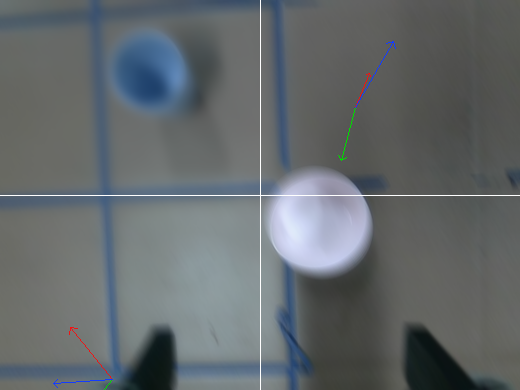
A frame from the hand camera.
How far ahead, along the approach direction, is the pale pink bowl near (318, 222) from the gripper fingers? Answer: To be level with the pale pink bowl near (318, 222), the gripper must still advance 13 inches.
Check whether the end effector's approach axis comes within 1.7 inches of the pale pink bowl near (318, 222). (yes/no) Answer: no
